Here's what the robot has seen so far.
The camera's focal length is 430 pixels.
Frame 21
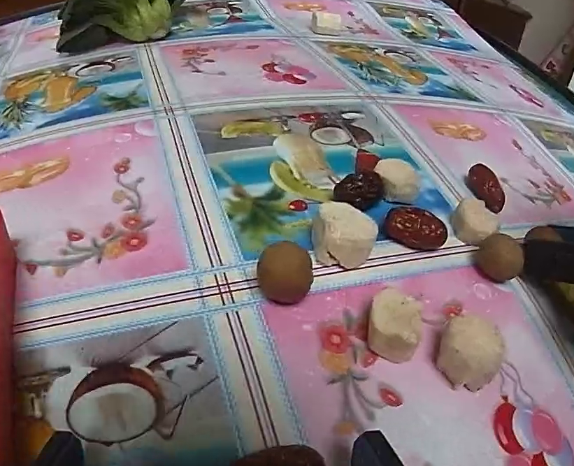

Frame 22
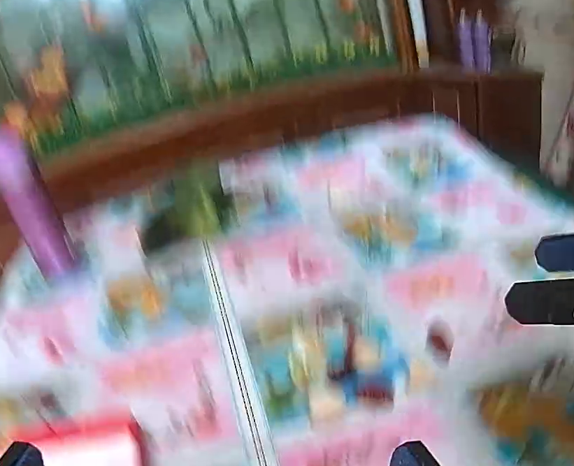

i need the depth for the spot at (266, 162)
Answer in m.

0.717 m

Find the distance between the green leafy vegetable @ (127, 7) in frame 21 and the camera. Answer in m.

0.334 m

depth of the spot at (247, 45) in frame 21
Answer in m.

0.370 m

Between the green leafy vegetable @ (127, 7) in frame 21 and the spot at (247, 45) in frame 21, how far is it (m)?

0.113 m

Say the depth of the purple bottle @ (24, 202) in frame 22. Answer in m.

0.473 m

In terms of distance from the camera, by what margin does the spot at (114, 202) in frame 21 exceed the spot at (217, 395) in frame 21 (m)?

0.064 m

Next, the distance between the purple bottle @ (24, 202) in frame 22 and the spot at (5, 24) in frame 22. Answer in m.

0.995 m

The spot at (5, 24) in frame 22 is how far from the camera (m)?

1.025 m

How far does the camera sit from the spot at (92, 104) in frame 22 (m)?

1.259 m

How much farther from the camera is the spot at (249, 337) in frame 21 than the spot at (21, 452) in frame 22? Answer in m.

0.069 m

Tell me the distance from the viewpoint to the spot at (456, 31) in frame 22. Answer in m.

1.480 m

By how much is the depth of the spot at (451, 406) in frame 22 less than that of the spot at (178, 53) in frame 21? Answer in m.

0.053 m

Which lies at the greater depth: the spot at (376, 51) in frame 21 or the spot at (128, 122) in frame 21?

The spot at (376, 51) in frame 21

